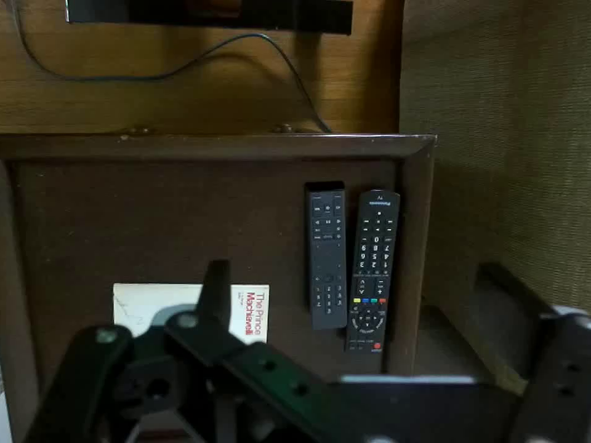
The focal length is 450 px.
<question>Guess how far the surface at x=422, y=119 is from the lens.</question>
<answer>The estimated depth of the surface at x=422, y=119 from the camera is 103.4 cm.</answer>
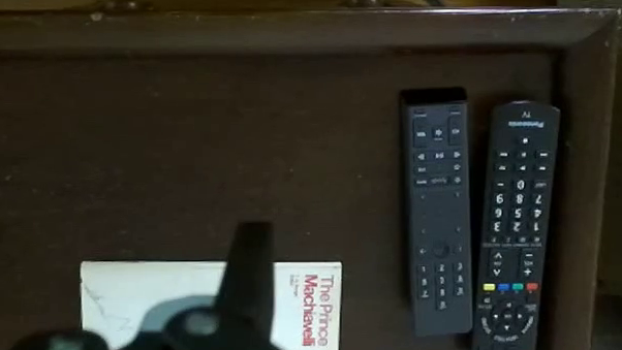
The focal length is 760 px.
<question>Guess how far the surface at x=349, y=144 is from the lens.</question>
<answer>The estimated depth of the surface at x=349, y=144 from the camera is 54.2 cm.</answer>
